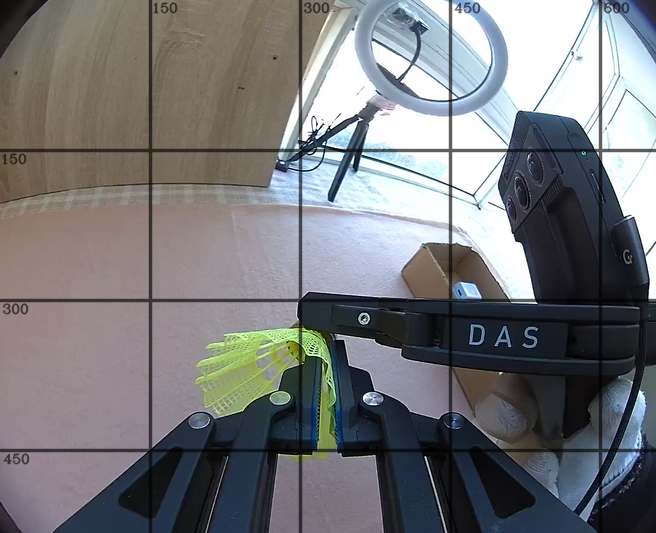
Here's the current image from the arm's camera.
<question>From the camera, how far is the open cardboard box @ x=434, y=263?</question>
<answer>around 33.7 centimeters</answer>
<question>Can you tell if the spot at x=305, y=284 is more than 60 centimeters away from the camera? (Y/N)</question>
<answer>N</answer>
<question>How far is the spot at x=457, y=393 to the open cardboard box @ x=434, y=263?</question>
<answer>around 17.9 centimeters</answer>
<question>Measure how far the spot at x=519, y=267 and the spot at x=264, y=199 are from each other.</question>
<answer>around 88.3 centimeters</answer>
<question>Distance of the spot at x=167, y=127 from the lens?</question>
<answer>around 26.0 centimeters</answer>
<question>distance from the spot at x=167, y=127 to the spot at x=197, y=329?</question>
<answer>around 26.1 centimeters</answer>
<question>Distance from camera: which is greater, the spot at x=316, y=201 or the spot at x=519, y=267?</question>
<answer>the spot at x=519, y=267</answer>
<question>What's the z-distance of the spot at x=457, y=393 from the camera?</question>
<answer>around 28.3 centimeters</answer>
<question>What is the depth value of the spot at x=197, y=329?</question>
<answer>around 21.3 centimeters</answer>
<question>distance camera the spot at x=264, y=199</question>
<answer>around 38.5 centimeters</answer>
